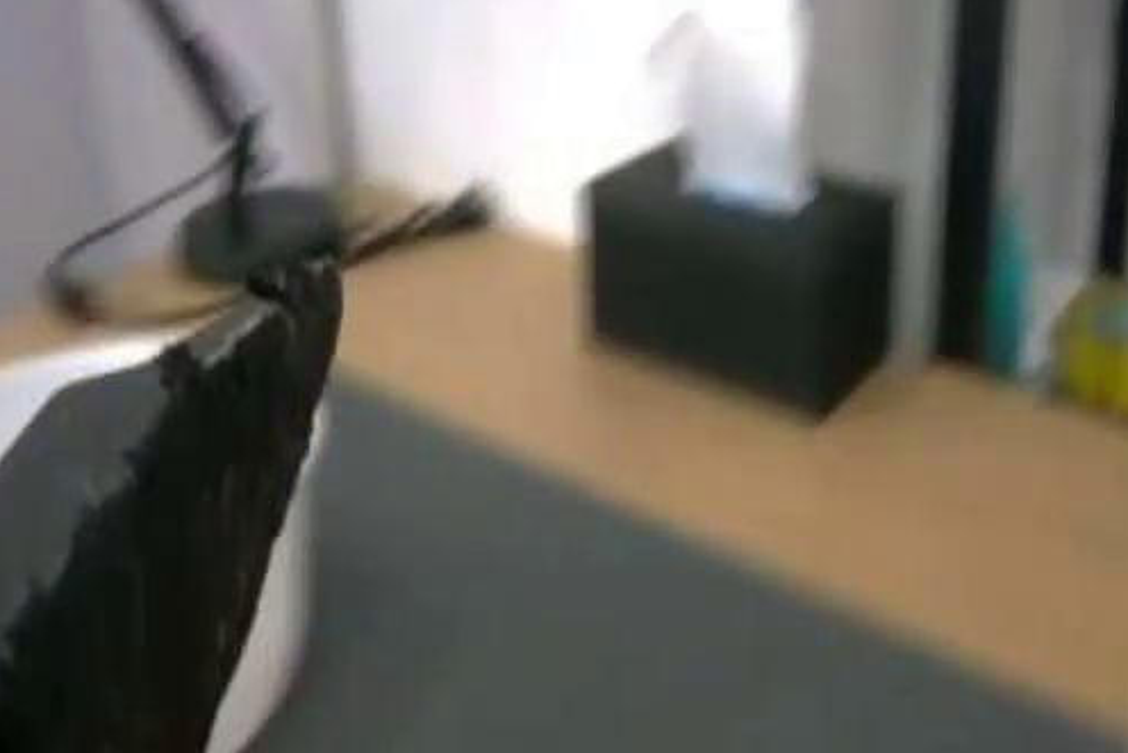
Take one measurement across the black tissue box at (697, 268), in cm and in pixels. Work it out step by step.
Actual size ≈ 22.0 cm
Opposite edges: (591, 245), (891, 312)
Apparent size = √((891 − 591)² + (312 − 245)²) = 307 px
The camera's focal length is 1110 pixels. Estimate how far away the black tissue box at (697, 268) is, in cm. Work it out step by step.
Distance from the camera = focal length × actual size ÷ apparent size = 1110 × 22.0 ÷ 307 = 79.5 cm
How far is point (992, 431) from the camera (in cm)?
73.7
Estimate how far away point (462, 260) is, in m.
0.970
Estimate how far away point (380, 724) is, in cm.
52.9
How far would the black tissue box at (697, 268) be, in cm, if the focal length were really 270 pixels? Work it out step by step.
Distance from the camera = focal length × actual size ÷ apparent size = 270 × 22.0 ÷ 307 = 19.3 cm
